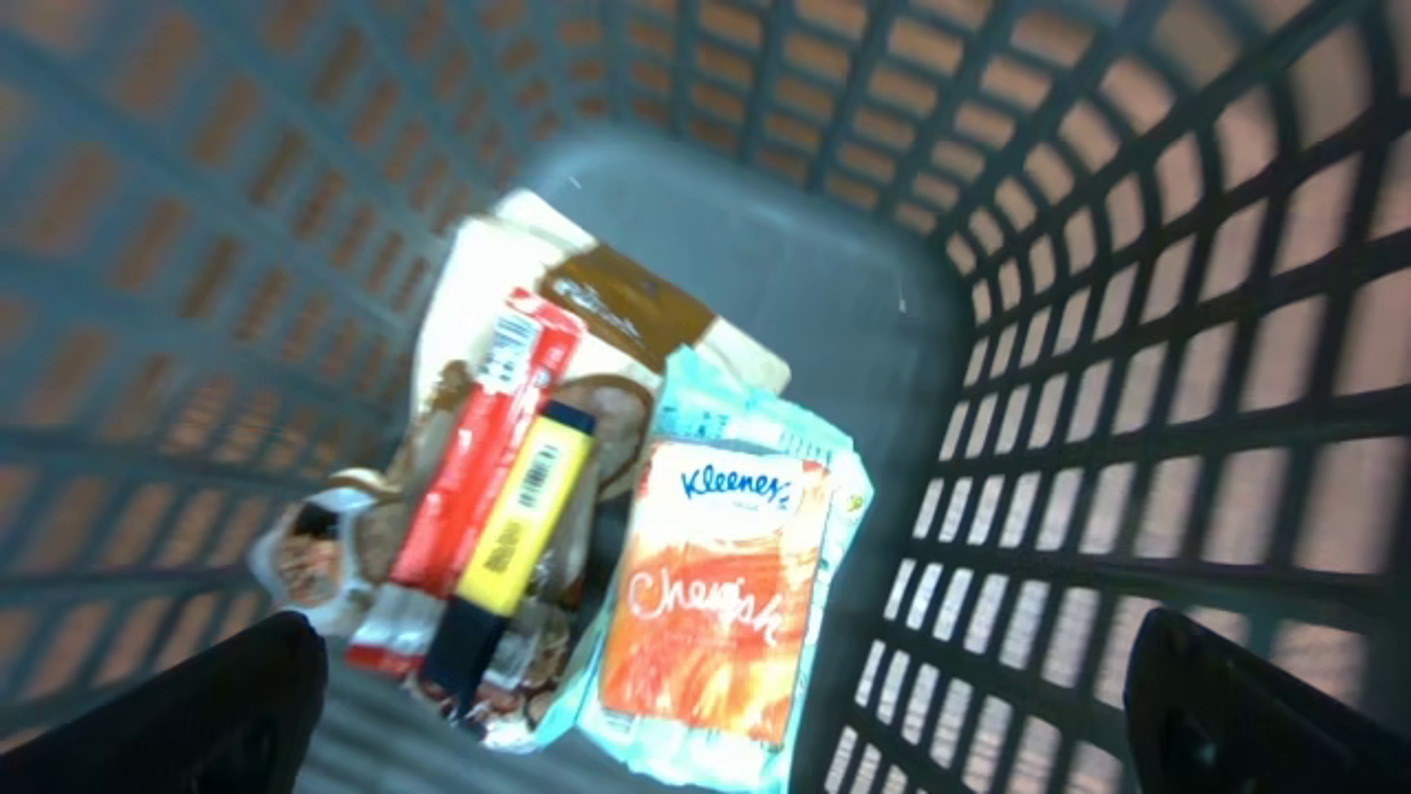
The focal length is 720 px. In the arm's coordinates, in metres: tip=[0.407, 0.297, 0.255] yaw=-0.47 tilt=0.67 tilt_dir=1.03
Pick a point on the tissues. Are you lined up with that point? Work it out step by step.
Tissues: pixel (717, 585)
Where the gripper would land, going straight down: (683, 602)
Gap right in the picture ≈ 0.009 m
Gap up in the picture ≈ 0.005 m
Picture right, in the arm's axes = (cos(yaw), sin(yaw)) = (cos(-0.47), sin(-0.47)) = (0.892, -0.453)
Picture up, in the arm's axes = (-sin(yaw), cos(yaw)) = (0.453, 0.892)
Move = gap right × picture right + gap up × picture up = 0.009 × (0.892, -0.453) + 0.005 × (0.453, 0.892) = (0.010, 0.000) m
Target = tip + move = (0.407, 0.297) + (0.010, 0.000) = (0.417, 0.297) m
Distance to move = √(0.010² + 0.000²) = 0.010 m
Lined up (within 0.02 m)? 0.010 < 0.02, so yes
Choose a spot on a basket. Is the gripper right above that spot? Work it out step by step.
Basket: pixel (1103, 263)
Where the gripper would land, going straight down: (683, 602)
Gap right in the picture ≈ 0.142 m
Gap up in the picture ≈ 0.110 m
Picture right, in the arm's axes = (cos(yaw), sin(yaw)) = (cos(-0.47), sin(-0.47)) = (0.892, -0.453)
Picture up, in the arm's axes = (-sin(yaw), cos(yaw)) = (0.453, 0.892)
Move = gap right × picture right + gap up × picture up = 0.142 × (0.892, -0.453) + 0.110 × (0.453, 0.892) = (0.176, 0.034) m
Target = tip + move = (0.407, 0.297) + (0.176, 0.034) = (0.583, 0.331) m
Distance to move = √(0.176² + 0.034²) = 0.179 m
Lined up (within 0.02 m)? 0.179 ≥ 0.02, so no
